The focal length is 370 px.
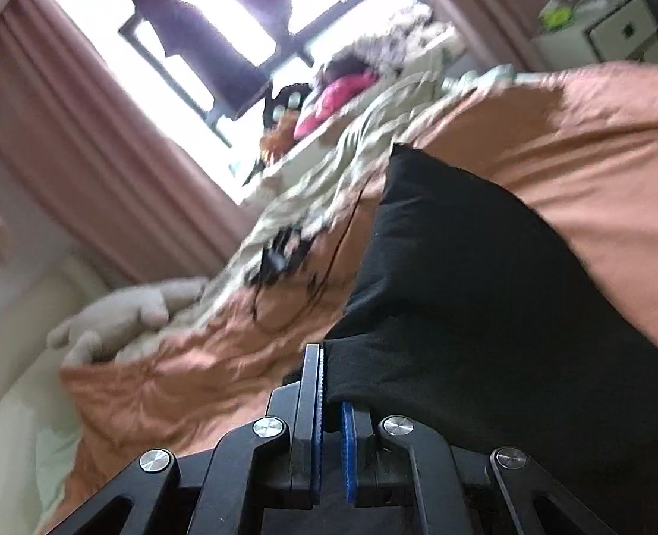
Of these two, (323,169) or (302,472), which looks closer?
(302,472)

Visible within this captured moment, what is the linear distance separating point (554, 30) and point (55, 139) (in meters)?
2.065

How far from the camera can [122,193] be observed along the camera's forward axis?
1.343 meters

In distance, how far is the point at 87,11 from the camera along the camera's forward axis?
138.3 cm

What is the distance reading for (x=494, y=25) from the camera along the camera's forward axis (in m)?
1.054

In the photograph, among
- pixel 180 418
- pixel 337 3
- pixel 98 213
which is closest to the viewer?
pixel 180 418

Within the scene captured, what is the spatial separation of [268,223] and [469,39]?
1010 millimetres

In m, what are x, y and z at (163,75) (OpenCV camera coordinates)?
(-1.108, -1.283, 2.043)

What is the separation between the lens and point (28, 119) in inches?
46.09

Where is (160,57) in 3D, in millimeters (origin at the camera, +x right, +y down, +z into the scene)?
(-1132, -1407, 1993)

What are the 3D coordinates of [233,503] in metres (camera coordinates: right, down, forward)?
(-0.017, 0.042, 0.054)

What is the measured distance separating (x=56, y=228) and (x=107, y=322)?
92.4 centimetres

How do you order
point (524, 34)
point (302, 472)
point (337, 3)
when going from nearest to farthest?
point (302, 472)
point (524, 34)
point (337, 3)

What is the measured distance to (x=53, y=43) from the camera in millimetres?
1028

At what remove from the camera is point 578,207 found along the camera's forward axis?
1.068 feet

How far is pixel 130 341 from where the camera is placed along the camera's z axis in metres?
0.965

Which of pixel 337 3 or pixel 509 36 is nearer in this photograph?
pixel 509 36

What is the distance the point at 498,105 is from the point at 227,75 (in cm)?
141.1

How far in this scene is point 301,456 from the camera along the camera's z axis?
0.240 ft

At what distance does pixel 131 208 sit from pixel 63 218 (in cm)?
40.7

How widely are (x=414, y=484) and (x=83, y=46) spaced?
5.730ft

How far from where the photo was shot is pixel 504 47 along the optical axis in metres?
1.087
